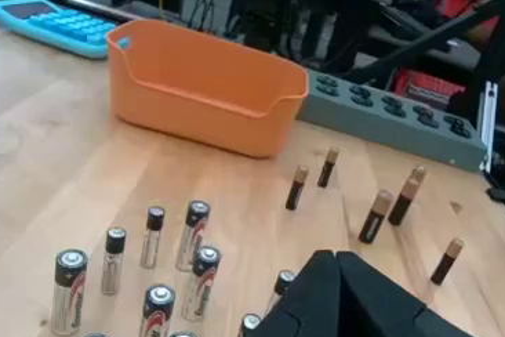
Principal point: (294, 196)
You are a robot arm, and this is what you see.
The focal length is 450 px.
Compute the position of the silver battery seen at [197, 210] relative to the camera in cm. Axis convention: x right, y forward, z up.
(-6.2, 28.7, -0.9)
